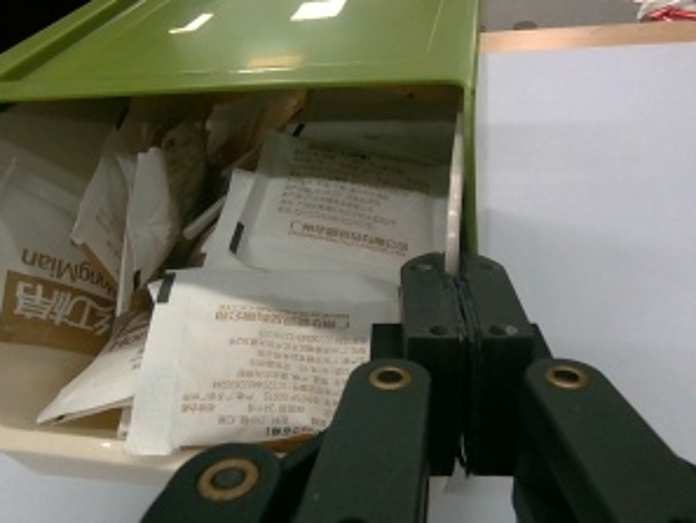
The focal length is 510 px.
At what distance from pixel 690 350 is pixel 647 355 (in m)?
0.017

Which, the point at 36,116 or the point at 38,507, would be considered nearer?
the point at 36,116

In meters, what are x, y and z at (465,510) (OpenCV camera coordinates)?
(0.039, 0.082, 0.164)

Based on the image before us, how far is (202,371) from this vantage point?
0.379 feet

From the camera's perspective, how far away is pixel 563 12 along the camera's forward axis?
197.3 cm

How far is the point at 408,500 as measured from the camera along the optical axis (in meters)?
0.050

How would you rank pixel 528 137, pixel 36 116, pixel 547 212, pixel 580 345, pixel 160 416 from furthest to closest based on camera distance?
pixel 528 137 → pixel 547 212 → pixel 580 345 → pixel 36 116 → pixel 160 416

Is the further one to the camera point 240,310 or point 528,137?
point 528,137

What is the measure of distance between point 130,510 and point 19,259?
0.097 metres

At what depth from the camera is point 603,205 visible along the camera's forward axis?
0.254 metres

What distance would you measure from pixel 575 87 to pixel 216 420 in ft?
1.118

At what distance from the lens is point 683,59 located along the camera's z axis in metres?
0.343

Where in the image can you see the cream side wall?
(455, 195)

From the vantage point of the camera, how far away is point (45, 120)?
0.167m

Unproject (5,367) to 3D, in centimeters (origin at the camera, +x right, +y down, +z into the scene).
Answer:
(-8.9, 2.8, 14.4)

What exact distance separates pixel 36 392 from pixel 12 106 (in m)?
0.083

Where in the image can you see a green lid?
(263, 31)

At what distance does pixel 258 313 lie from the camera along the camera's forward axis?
11.9 cm

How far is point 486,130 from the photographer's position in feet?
1.068
